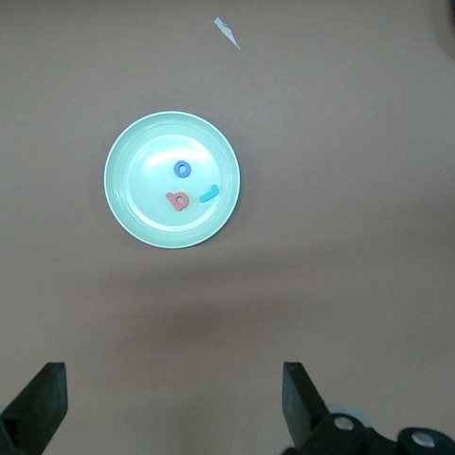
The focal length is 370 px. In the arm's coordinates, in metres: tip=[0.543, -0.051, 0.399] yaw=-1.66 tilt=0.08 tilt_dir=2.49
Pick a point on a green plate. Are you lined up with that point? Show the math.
Green plate: pixel (172, 175)
Spot straight below the gripper: (203, 233)
Gap right in the picture ≈ -0.046 m
Gap up in the picture ≈ 0.084 m
Picture right, in the arm's axes = (cos(yaw), sin(yaw)) = (cos(-1.66), sin(-1.66)) = (-0.089, -0.996)
Picture up, in the arm's axes = (-sin(yaw), cos(yaw)) = (0.996, -0.089)
Move = gap right × picture right + gap up × picture up = -0.046 × (-0.089, -0.996) + 0.084 × (0.996, -0.089) = (0.088, 0.038) m
Target = tip + move = (0.543, -0.051) + (0.088, 0.038) = (0.631, -0.013) m
Length of the move = √(0.088² + 0.038²) = 0.096 m
Lined up (within 0.02 m)? 0.096 ≥ 0.02, so no
